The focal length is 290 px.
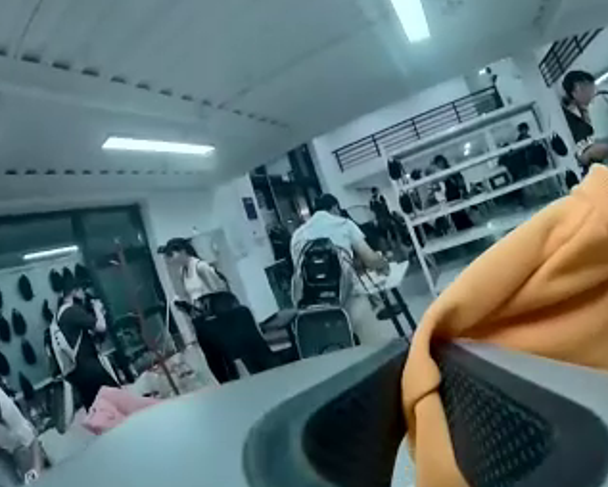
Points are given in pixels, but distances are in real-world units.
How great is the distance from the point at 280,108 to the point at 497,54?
282.8cm

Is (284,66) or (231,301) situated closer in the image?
(231,301)

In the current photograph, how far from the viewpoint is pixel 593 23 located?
1722mm

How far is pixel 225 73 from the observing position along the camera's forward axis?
2.404 metres

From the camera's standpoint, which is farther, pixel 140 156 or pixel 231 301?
pixel 140 156

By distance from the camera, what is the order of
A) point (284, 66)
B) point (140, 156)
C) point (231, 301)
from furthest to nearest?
point (140, 156)
point (284, 66)
point (231, 301)

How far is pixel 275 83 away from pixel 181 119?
103.6 centimetres

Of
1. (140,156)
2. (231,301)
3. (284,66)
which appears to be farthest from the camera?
(140,156)

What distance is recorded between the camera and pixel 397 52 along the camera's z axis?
251.3 cm

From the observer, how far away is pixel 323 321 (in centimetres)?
167.6

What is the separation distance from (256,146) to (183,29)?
2.564m

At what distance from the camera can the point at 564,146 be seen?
200.3cm

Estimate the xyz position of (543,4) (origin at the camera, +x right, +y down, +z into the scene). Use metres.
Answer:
(2.370, -2.617, 1.754)

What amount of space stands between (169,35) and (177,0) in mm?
316

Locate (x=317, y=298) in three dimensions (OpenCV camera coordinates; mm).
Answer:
(72, 324, 1765)

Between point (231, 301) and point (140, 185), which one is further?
point (140, 185)

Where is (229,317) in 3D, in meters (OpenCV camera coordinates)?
(-0.499, 0.482, 2.004)

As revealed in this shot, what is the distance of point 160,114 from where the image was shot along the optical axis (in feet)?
8.900

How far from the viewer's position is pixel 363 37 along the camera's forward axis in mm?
2258

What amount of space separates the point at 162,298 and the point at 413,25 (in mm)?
4374

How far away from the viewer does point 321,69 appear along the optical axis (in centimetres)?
270.5

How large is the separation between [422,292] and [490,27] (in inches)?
133.05

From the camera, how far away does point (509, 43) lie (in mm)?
2431
